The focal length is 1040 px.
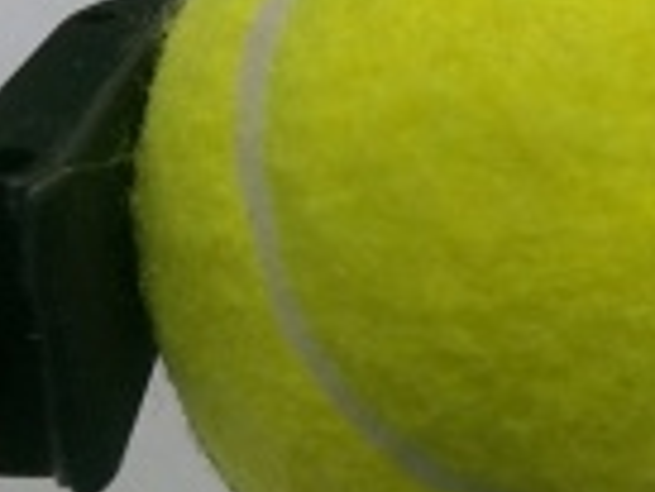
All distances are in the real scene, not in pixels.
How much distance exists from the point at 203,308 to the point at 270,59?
0.01 metres

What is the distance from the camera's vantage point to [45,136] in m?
0.08

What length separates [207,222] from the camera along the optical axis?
59 millimetres

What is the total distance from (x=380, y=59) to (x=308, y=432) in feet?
0.07

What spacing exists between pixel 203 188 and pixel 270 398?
0.01m

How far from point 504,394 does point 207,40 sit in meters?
0.03

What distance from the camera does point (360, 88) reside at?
2.02 inches

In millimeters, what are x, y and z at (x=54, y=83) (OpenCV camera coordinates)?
(-22, -13, 87)

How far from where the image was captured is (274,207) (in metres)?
0.06

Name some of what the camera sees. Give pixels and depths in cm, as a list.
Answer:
- yellow tennis ball [571,212]: 4.8 cm

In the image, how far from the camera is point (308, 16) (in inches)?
2.11

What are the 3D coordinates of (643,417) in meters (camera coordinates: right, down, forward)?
(0.015, 0.008, 0.050)

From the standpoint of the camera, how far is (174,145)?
2.45 inches

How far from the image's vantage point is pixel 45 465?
83 millimetres

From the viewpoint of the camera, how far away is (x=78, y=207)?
0.08m
